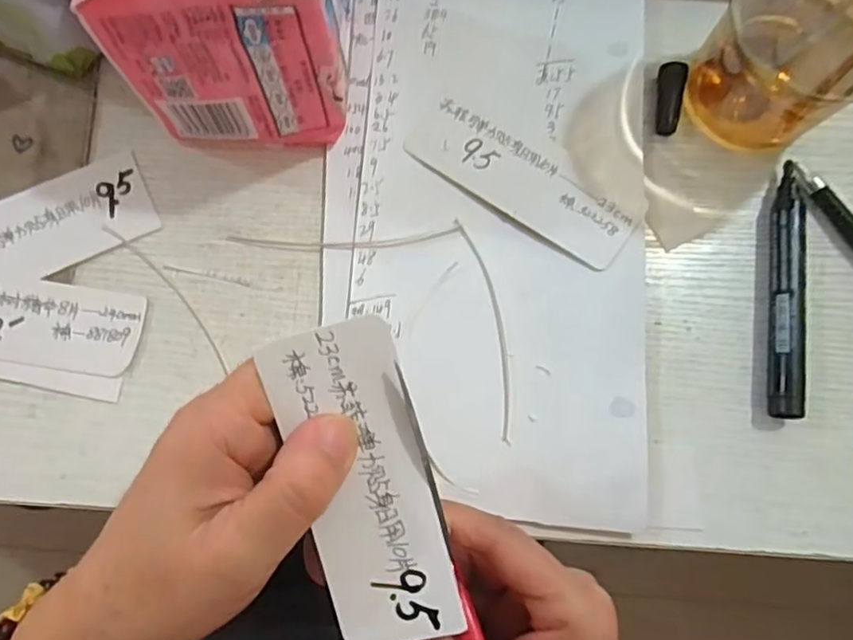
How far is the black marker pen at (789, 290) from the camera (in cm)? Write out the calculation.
Edges: (786, 161), (786, 420)
Actual size across the view ~ 11.7 cm
Apparent size = 420 - 161 = 259 px
Focal length ~ 630 px
Distance from the camera = focal length * actual size / apparent size = 630 * 11.7 / 259 = 28.5 cm
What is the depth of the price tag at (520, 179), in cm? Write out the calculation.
Edges: (427, 111), (630, 236)
Actual size across the view ~ 11.4 cm
Apparent size = sqrt((630 - 427)**2 + (236 - 111)**2) = 238 px
Distance from the camera = focal length * actual size / apparent size = 630 * 11.4 / 238 = 30.2 cm
